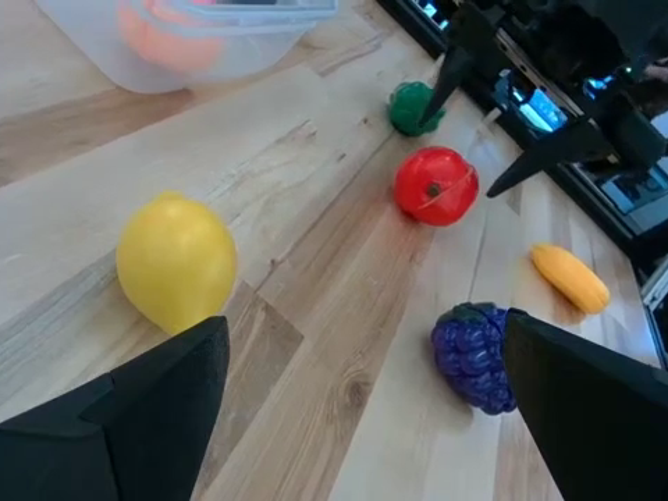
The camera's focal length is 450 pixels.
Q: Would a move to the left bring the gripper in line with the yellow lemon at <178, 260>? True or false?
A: True.
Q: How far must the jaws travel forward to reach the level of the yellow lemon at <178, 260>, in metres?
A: Approx. 0.047 m.
